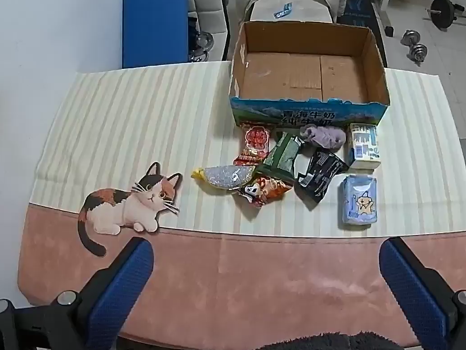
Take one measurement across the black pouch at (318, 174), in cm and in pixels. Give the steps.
Physical size: about 11.4 cm
Opposite edges: (302, 194), (335, 154)
Size in pixels = sqrt((335 - 302)^2 + (194 - 154)^2) = 52 px
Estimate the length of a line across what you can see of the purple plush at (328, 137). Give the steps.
Physical size: about 10.4 cm
Opposite edges: (300, 128), (345, 143)
Size in pixels = sqrt((345 - 300)^2 + (143 - 128)^2) = 47 px
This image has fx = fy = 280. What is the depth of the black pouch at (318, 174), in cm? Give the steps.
Depth = focal length * physical size / size in pixels = 280 * 11.4 / 52 = 61.4 cm
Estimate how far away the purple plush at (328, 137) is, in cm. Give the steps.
Depth = focal length * physical size / size in pixels = 280 * 10.4 / 47 = 62.0 cm
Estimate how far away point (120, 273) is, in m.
0.09
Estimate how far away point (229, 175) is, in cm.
57.3
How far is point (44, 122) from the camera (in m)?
0.65
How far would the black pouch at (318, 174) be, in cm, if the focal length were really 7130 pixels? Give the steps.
Depth = focal length * physical size / size in pixels = 7130 * 11.4 / 52 = 1563.1 cm
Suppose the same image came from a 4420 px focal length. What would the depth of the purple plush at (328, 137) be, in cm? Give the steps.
Depth = focal length * physical size / size in pixels = 4420 * 10.4 / 47 = 978.0 cm
